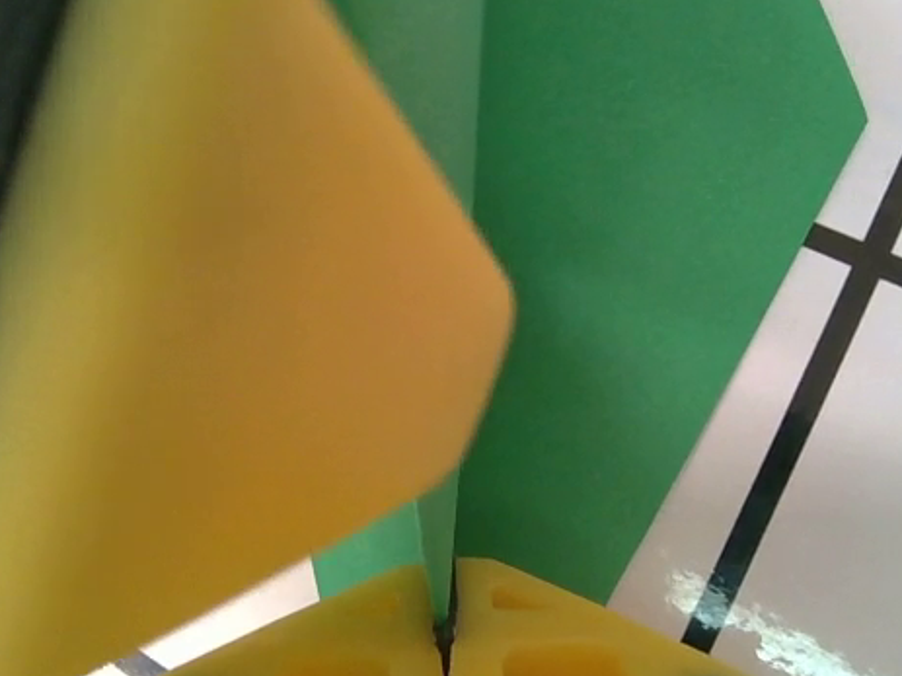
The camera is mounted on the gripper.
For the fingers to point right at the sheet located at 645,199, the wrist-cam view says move up.
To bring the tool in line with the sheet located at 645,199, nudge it right.
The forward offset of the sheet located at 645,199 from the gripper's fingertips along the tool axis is 4.0 cm.
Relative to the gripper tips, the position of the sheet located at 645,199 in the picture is higher.
